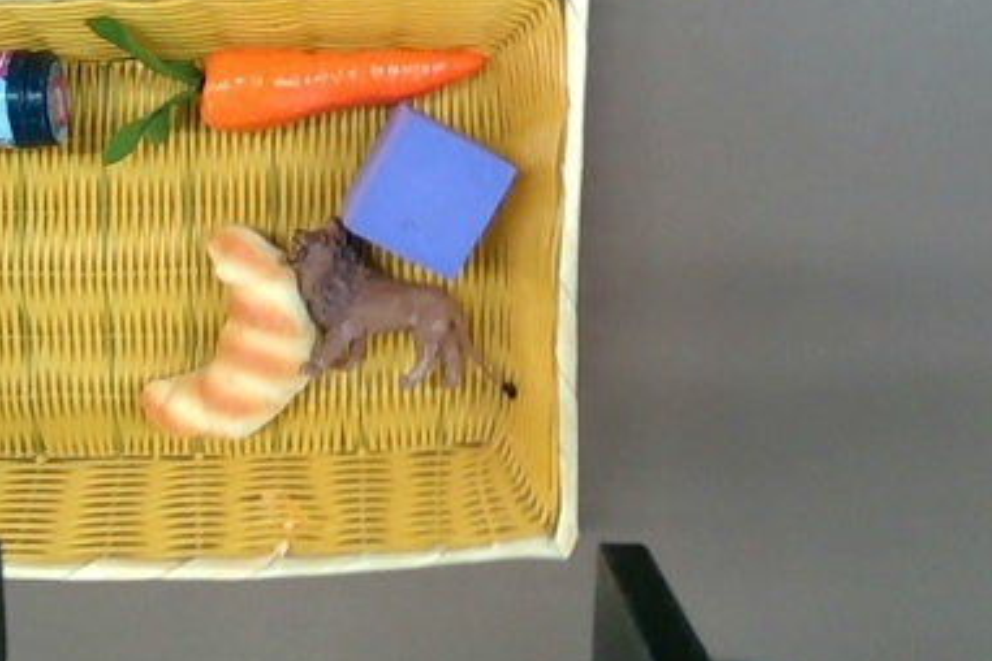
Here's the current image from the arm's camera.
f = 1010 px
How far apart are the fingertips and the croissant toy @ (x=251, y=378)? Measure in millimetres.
roughly 355 millimetres
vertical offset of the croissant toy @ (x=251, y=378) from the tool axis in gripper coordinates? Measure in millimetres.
It's 72 millimetres down in the gripper's frame.
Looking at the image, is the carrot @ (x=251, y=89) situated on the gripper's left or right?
That's left.
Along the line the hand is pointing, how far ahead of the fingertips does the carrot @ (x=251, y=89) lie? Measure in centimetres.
34.0 centimetres along the approach axis.
